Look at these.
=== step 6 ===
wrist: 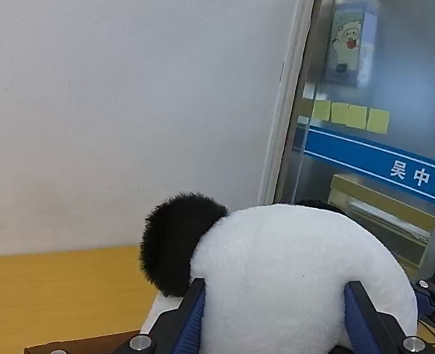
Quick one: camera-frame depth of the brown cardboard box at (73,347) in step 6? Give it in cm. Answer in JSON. {"result_cm": 39.6}
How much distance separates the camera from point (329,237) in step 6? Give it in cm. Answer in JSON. {"result_cm": 11.8}
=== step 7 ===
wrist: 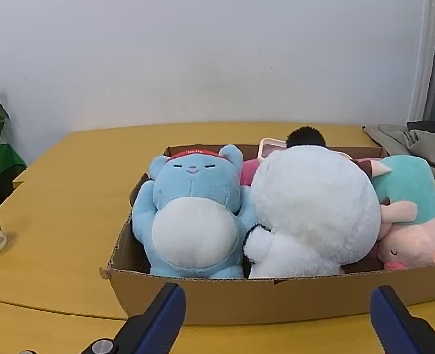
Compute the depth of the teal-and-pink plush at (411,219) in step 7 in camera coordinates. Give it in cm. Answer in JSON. {"result_cm": 29.5}
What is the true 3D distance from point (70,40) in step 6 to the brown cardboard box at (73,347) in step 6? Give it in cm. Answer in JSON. {"result_cm": 70.8}
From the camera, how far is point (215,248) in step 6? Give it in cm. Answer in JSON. {"result_cm": 12.8}
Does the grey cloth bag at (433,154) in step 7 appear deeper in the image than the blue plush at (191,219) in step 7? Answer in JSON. {"result": true}
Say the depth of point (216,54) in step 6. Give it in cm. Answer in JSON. {"result_cm": 88.4}
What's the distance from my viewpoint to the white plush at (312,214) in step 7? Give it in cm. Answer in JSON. {"result_cm": 28.1}
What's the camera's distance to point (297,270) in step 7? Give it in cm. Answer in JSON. {"result_cm": 28.2}
